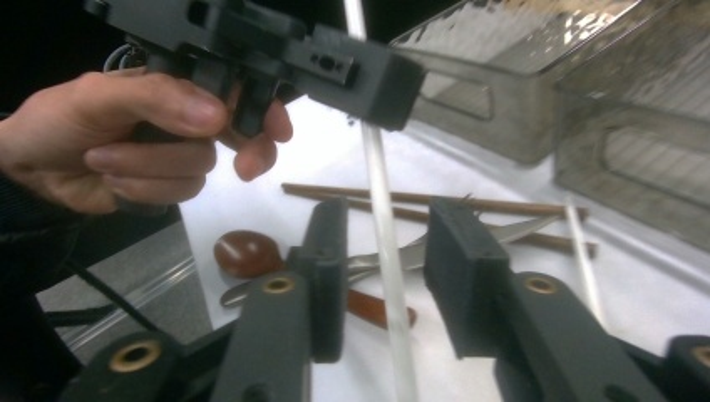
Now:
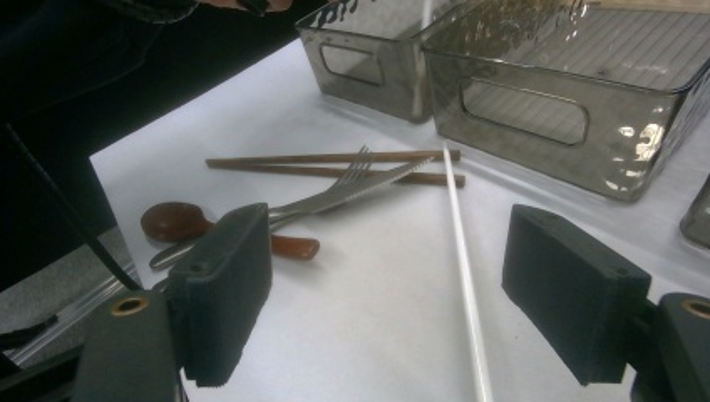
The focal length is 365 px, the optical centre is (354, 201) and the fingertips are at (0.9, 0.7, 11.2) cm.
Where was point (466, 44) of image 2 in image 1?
[601, 80]
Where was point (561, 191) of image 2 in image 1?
out of view
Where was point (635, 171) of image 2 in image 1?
out of view
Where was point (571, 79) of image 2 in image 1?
out of view
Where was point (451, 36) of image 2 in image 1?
[584, 71]
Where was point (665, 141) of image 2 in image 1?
out of view
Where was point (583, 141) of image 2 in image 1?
out of view
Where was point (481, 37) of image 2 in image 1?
[619, 72]
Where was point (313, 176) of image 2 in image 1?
[403, 220]
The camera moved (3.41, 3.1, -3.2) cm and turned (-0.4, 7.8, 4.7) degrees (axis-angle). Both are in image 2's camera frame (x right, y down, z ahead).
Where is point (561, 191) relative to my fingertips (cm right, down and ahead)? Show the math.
Match in image 1: out of view, so can't triangulate
Depth ≈ 23.3 cm
Right of the camera = (x - centre x) * depth / focal length = (561 - 354) * 23.3 / 365 = 13.2 cm
Down from the camera = (y - centre y) * depth / focal length = (191 - 201) * 23.3 / 365 = -0.6 cm
Offset = (right, down, depth) - fingertips = (13.2, -0.6, 23.3) - (0.9, 0.7, 11.2) = (12.3, -1.3, 12.1) cm
Between the fingers? no
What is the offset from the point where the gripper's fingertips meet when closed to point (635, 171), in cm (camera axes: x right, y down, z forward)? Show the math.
Match in image 1: out of view, so can't triangulate
Depth ≈ 19.8 cm
Right of the camera ≈ 15.4 cm
Down from the camera ≈ -1.6 cm
Offset = (right, down, depth) - fingertips = (15.4, -1.6, 19.8) - (0.9, 0.7, 11.2) = (14.5, -2.3, 8.6) cm
Between the fingers? no
